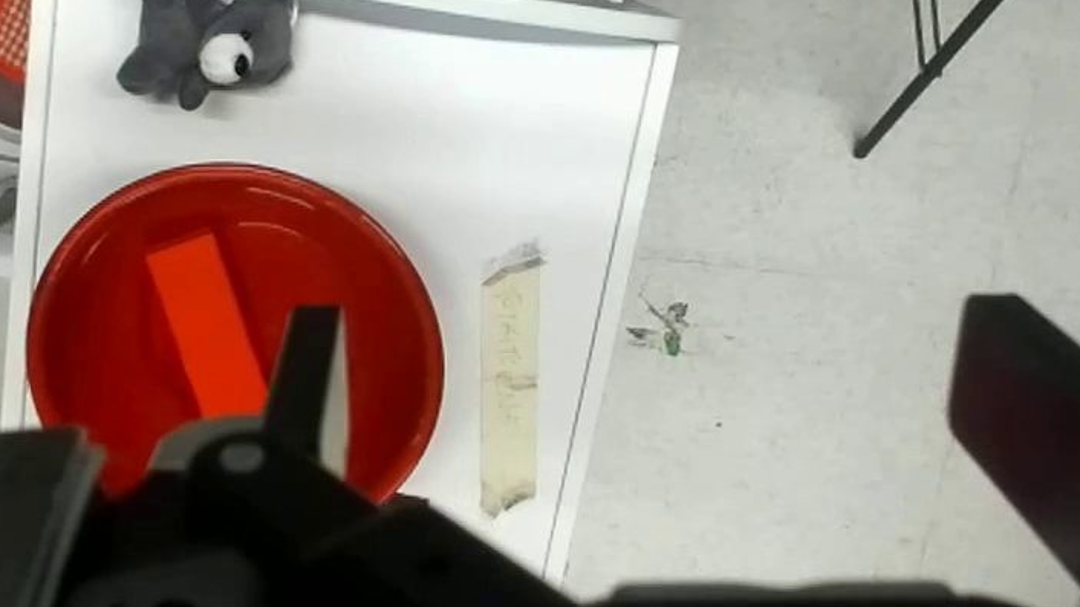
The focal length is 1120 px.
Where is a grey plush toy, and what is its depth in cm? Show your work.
Pixel: (213, 46)
Opposite edges: (141, 31), (289, 59)
Span in the image = sqrt((289 - 141)^2 + (59 - 31)^2) = 151 px
True span: about 5.5 cm
Depth = focal length * true span / span in the image = 1120 * 5.5 / 151 = 40.8 cm
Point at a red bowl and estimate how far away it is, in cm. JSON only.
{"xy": [308, 253], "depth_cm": 46.0}
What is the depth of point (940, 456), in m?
1.41
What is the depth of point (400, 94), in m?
0.45
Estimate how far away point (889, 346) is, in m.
1.37
